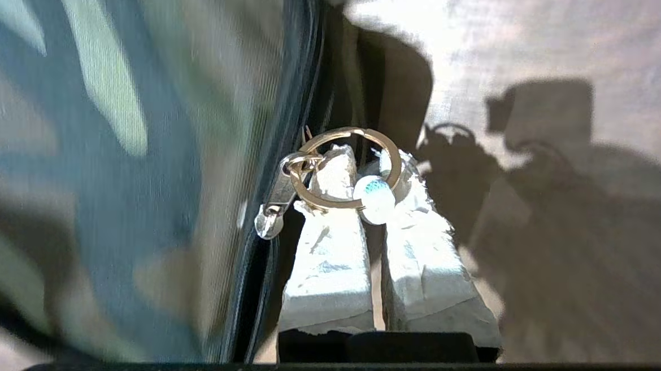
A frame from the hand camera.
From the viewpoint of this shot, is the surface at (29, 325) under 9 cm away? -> no
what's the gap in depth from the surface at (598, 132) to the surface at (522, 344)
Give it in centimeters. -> 4.2 cm
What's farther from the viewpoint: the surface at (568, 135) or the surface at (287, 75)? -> the surface at (568, 135)
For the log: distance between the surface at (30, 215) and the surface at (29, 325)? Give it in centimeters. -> 6.6 cm
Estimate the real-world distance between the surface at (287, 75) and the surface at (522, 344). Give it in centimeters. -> 27.8 cm
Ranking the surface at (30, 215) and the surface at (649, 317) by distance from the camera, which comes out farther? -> the surface at (649, 317)
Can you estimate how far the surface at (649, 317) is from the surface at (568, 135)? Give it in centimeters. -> 14.0 cm
